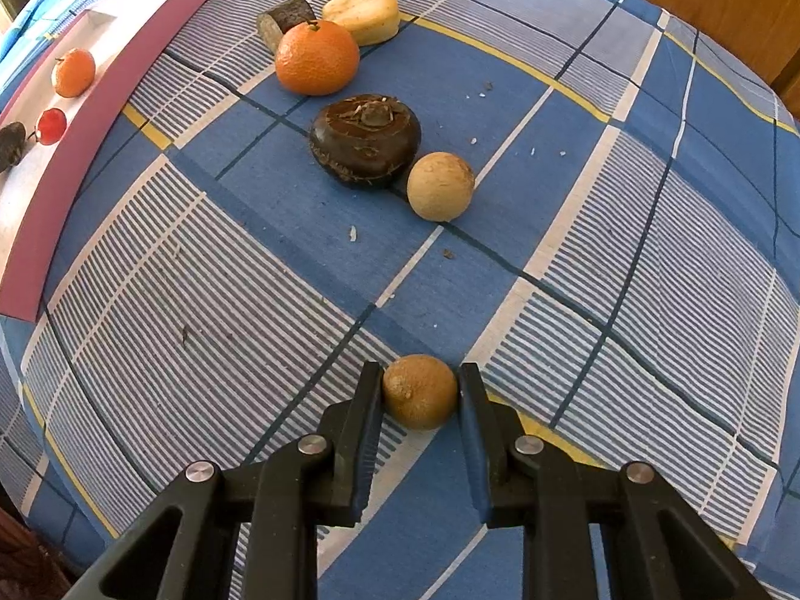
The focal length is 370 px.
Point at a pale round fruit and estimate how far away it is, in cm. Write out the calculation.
Position in the image: (441, 186)
Opposite edges: (427, 220), (450, 153)
Span in the image = sqrt((450 - 427)**2 + (220 - 153)**2) = 71 px
Actual span ~ 2.6 cm
Depth = focal length * actual span / span in the image = 370 * 2.6 / 71 = 13.5 cm
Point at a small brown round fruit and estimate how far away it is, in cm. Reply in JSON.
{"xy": [419, 392], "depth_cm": 10.8}
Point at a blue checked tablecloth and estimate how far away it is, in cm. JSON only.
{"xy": [639, 227], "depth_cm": 15.0}
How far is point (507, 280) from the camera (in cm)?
13.9
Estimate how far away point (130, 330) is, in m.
0.121
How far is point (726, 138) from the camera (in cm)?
17.6
